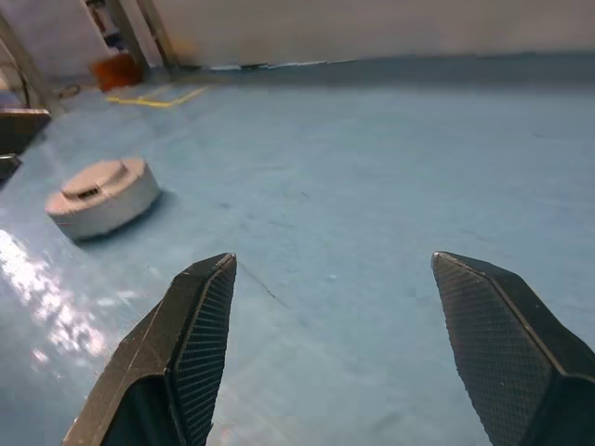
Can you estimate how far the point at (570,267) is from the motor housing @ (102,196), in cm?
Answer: It comes to 33.6 cm.
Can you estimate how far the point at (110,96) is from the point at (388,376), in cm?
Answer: It comes to 96.7 cm.
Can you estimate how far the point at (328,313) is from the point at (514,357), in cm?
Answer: It comes to 13.5 cm.
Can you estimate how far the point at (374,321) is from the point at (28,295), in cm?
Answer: It comes to 26.4 cm.
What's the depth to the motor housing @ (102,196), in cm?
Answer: 31.5 cm or so.
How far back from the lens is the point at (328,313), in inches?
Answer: I'd say 7.8 in.
